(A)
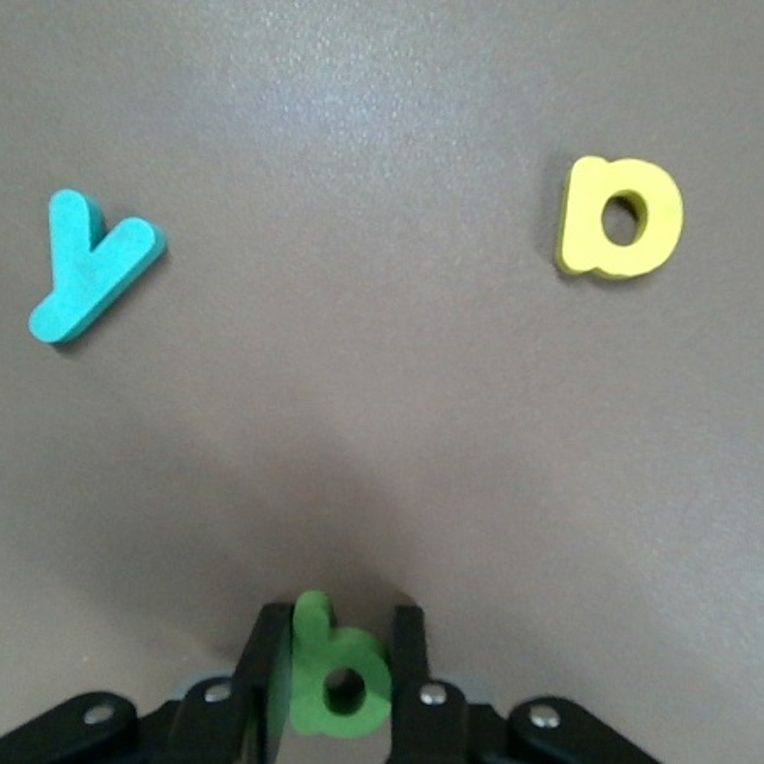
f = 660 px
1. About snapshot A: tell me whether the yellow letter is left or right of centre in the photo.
right
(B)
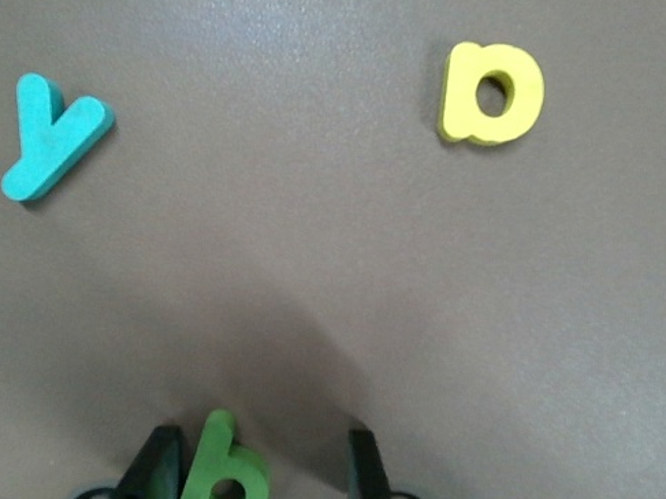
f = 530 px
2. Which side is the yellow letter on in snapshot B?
right
